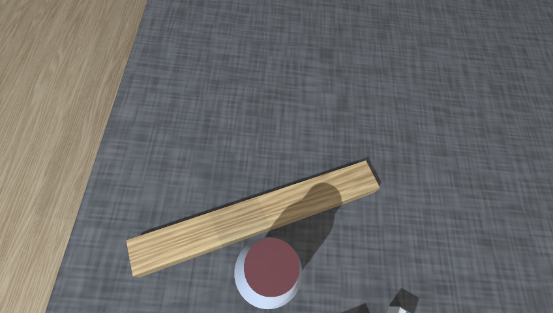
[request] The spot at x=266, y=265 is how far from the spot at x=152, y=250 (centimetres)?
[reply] 13.6
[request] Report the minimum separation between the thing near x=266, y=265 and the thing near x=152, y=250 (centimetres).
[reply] 1.5
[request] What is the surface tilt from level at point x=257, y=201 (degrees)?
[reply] 0
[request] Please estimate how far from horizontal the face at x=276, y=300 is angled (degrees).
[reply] 69
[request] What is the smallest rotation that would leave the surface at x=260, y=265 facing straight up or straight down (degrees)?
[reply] 0
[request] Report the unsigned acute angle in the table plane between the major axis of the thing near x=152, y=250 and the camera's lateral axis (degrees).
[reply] 20
